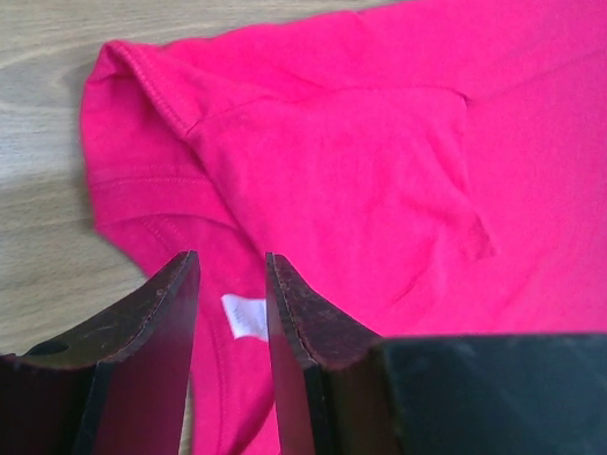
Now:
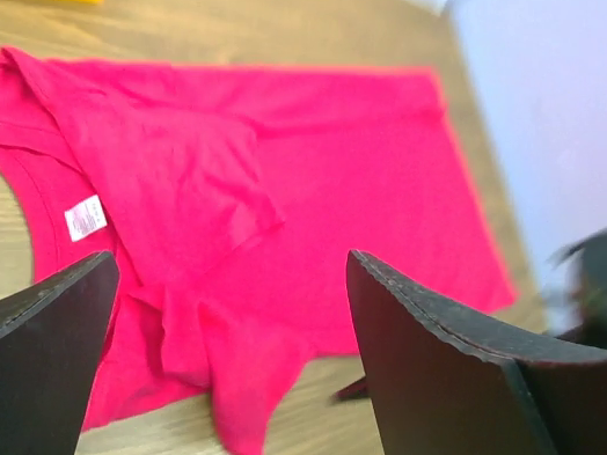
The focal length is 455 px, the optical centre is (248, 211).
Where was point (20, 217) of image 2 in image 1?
hidden
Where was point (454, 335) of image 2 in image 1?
on the gripper
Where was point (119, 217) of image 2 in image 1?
hidden
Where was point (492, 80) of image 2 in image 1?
out of view
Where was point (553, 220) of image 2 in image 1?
out of view
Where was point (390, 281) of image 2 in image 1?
on the gripper
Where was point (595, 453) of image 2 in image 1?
on the gripper
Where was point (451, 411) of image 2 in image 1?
on the gripper
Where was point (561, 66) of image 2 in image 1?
out of view
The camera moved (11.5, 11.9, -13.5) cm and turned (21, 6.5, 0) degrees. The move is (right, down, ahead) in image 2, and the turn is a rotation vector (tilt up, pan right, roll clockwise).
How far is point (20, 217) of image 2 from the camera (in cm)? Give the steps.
In image 1: hidden, so can't triangulate
Depth by eye: about 33.8 cm
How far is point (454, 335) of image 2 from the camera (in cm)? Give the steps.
In image 1: it moves with the camera, so can't triangulate
Depth by eye: about 7.9 cm
